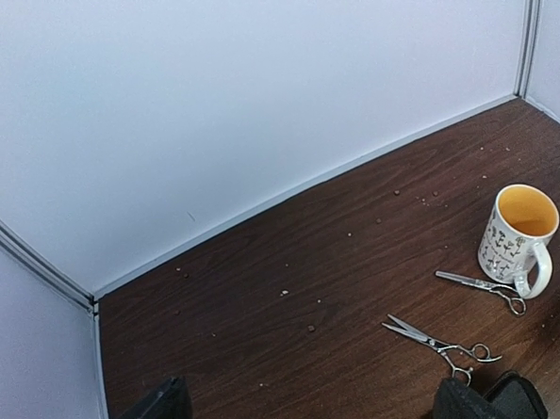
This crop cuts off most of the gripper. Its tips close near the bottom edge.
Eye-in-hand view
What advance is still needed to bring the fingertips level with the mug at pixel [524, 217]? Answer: 28.2 cm
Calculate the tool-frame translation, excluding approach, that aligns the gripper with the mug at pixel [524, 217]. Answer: 28.9 cm to the right / 4.1 cm down
